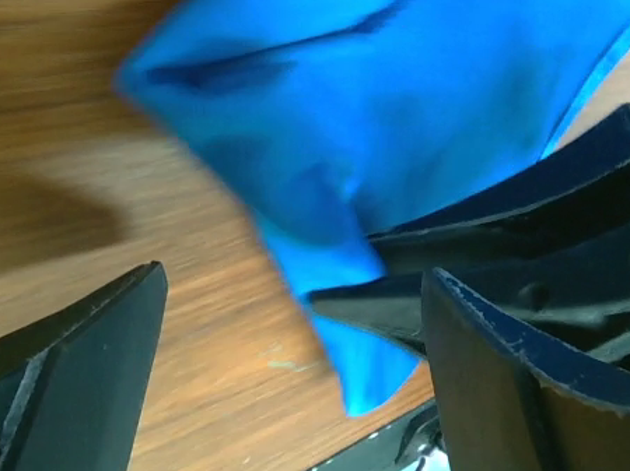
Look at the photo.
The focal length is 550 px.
Laterally, the blue cloth seen at (413, 35) lies away from the gripper tips by 4 centimetres right.
The blue cloth seen at (413, 35) is at a depth of 17 centimetres.
